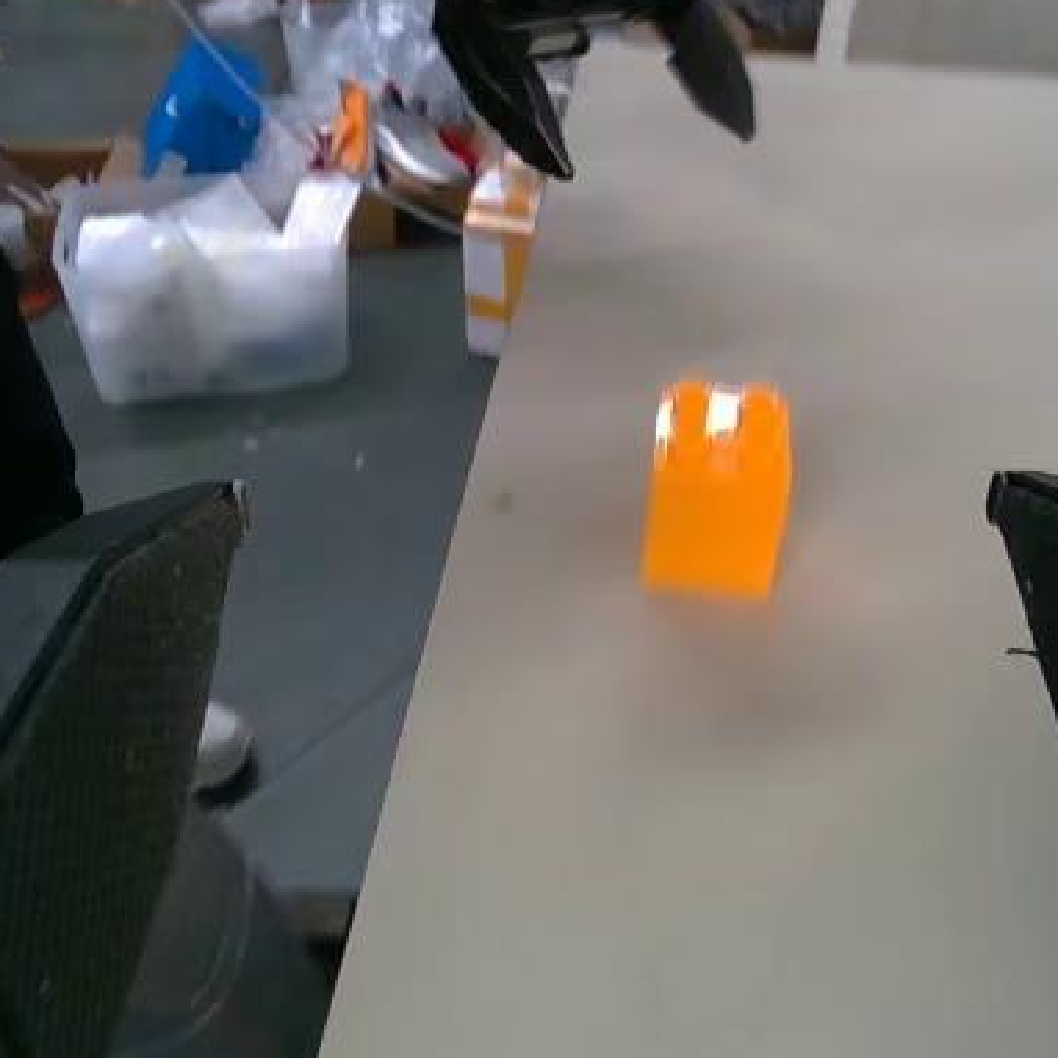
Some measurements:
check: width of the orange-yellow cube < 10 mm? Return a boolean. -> false
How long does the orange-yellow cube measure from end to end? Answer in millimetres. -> 51
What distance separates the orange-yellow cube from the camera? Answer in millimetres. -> 243
